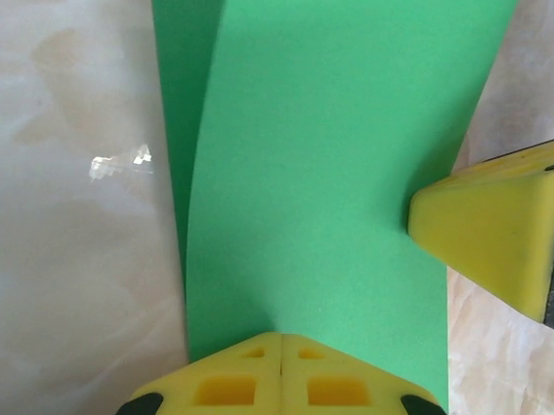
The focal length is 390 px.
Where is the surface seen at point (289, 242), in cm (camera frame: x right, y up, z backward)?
(0.3, -0.8, -9.2)

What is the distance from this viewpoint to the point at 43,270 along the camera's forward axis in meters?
0.064

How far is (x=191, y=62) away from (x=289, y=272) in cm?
5.1

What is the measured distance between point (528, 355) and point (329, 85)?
177 mm

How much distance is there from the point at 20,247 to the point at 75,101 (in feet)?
0.085

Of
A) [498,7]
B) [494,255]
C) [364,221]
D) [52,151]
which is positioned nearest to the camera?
[52,151]

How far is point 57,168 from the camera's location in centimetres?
6.4

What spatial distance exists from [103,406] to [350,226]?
2.73 inches

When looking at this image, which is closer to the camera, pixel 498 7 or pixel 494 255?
pixel 494 255

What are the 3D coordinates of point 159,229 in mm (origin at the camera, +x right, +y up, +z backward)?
(-23, -4, -75)

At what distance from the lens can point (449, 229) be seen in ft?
0.315

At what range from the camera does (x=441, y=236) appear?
0.099m

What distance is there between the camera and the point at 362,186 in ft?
0.341

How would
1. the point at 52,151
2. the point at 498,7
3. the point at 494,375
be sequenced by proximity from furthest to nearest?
the point at 494,375 → the point at 498,7 → the point at 52,151

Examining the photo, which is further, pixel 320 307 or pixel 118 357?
pixel 320 307

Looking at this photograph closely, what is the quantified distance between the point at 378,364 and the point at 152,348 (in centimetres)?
7.2

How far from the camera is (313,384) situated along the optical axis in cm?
7.0

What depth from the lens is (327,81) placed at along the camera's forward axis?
93 millimetres

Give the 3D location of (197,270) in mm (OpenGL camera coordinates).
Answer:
(-16, -13, -80)

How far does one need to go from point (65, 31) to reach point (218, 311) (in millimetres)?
60

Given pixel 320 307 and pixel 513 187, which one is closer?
pixel 513 187

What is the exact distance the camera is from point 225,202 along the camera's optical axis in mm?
82

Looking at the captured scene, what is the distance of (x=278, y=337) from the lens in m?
0.087
